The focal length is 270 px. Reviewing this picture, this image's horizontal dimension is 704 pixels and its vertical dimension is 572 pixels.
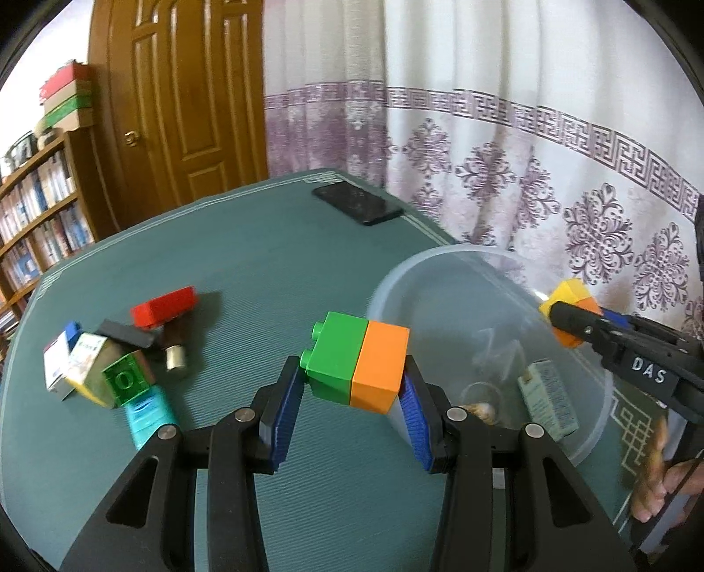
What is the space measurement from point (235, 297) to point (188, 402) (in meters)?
0.122

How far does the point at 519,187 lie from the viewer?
391 millimetres

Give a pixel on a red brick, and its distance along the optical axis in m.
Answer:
(163,306), 0.200 m

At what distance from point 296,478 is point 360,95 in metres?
0.603

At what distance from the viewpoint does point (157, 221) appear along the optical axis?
423mm

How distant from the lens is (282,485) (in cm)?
13.6

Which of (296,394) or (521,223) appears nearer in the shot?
(296,394)

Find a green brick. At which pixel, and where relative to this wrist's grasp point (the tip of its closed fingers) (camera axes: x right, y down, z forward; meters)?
(125, 382), offset (-0.170, 0.033, 0.017)

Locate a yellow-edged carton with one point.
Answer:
(86, 367)

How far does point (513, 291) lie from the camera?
259 millimetres

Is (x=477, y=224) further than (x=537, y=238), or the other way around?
(x=477, y=224)

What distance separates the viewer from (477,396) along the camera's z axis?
7.04 inches

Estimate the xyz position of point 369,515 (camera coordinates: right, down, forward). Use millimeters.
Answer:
(13, 133, 122)

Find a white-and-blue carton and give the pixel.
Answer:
[60,362]

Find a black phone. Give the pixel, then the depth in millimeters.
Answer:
[357, 204], 410 millimeters

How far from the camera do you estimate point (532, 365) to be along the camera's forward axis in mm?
167

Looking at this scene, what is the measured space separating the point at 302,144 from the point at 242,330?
577 mm

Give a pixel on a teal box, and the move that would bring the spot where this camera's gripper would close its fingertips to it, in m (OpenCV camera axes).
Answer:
(149,416), offset (-0.149, 0.057, 0.017)

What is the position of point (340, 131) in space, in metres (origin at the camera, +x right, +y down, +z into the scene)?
(-0.017, -0.368, 0.534)

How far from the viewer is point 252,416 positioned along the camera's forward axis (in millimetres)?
77

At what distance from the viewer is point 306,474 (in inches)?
5.62

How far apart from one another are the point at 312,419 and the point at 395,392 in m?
0.097

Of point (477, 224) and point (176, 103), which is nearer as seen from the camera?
point (477, 224)
